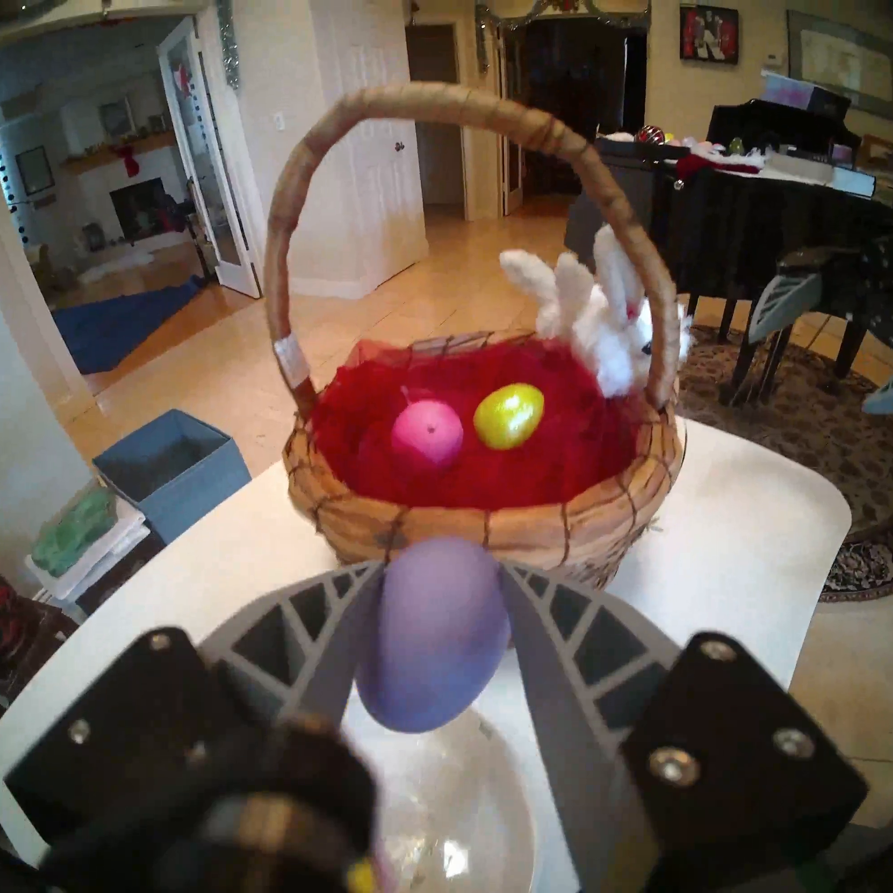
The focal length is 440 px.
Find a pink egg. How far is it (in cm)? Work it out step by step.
Position in the image: (427, 429)
Edges: (391, 435), (462, 435)
Apparent size = 462 - 391 = 71 px
Physical size ≈ 3.9 cm
Depth = focal length * physical size / apparent size = 440 * 3.9 / 71 = 24.2 cm
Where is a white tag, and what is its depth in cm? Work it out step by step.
Position in the image: (295, 370)
Edges: (281, 339), (301, 382)
Apparent size = sqrt((301 - 281)^2 + (382 - 339)^2) = 47 px
Physical size ≈ 2.8 cm
Depth = focal length * physical size / apparent size = 440 * 2.8 / 47 = 26.2 cm
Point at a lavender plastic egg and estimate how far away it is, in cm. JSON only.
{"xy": [439, 637], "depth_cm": 11.0}
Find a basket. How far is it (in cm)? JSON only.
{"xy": [584, 534], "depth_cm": 19.1}
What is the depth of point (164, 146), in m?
3.67
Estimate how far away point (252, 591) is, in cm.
32.0
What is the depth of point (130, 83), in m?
3.19
